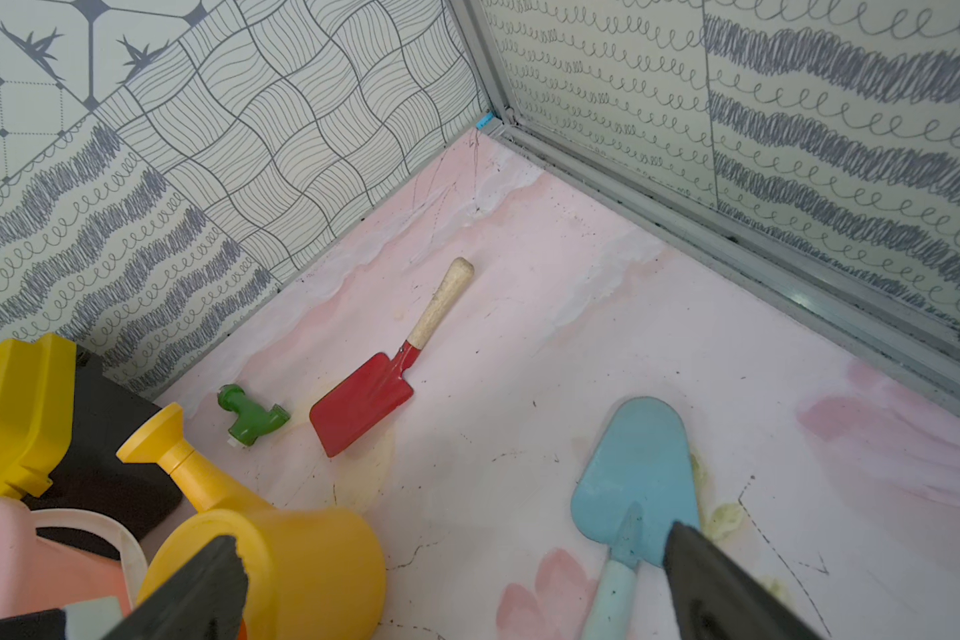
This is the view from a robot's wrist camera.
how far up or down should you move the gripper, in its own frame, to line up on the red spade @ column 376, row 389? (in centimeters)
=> Move the gripper 17.2 centimeters down.
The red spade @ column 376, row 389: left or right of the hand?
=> Left!
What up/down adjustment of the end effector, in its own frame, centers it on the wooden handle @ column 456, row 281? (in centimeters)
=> Go 8.2 centimeters down.
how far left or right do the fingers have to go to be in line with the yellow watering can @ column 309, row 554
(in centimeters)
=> Looks like 8.3 centimeters to the left.
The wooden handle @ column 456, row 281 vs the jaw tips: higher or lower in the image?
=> The wooden handle @ column 456, row 281 is higher in the image.
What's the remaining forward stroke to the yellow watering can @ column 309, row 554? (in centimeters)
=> That'd be 11.1 centimeters.
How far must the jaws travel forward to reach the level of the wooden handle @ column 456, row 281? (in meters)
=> Roughly 0.316 meters ahead of the tips.
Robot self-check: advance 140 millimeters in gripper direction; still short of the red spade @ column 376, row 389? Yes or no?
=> yes
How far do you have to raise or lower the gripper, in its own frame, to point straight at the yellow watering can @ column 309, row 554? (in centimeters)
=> It's 15.4 centimeters down in the gripper's frame.
